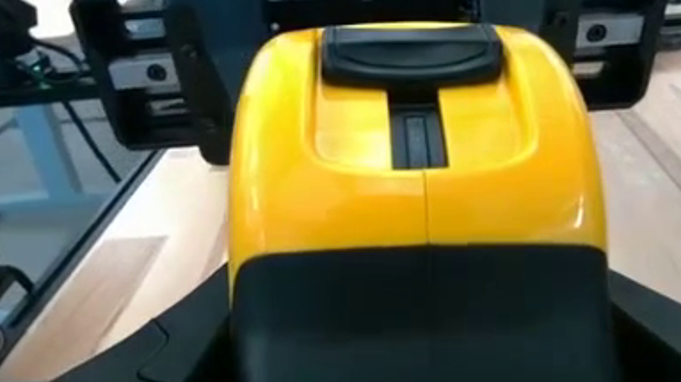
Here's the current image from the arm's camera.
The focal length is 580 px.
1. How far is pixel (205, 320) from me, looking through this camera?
7.6 centimetres.
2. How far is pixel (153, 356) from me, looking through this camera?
6.7 centimetres.
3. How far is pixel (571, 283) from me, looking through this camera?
7.0 centimetres.
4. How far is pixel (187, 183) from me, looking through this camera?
48.8 centimetres.
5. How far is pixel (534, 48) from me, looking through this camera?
8.8 centimetres.
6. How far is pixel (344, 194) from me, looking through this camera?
7.5 centimetres.
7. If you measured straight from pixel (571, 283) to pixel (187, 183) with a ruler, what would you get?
44.5 centimetres.
